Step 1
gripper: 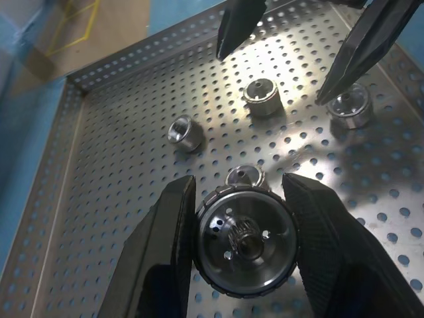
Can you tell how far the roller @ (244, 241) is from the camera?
approximately 83 mm
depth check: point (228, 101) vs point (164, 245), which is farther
point (228, 101)
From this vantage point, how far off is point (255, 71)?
approximately 308 mm
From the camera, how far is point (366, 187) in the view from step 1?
approximately 196 mm
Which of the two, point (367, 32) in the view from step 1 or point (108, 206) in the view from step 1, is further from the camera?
point (108, 206) in the view from step 1
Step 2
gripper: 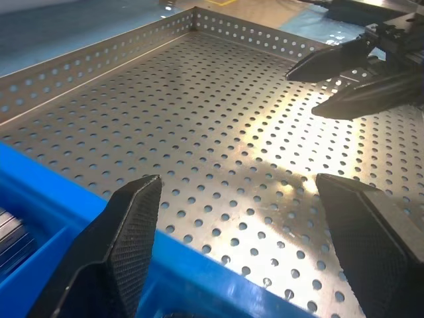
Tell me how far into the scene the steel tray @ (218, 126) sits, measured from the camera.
approximately 281 mm
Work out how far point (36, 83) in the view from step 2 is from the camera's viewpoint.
approximately 265 mm
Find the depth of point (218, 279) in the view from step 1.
approximately 86 mm
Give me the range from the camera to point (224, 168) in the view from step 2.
approximately 236 mm
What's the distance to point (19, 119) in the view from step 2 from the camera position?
approximately 257 mm
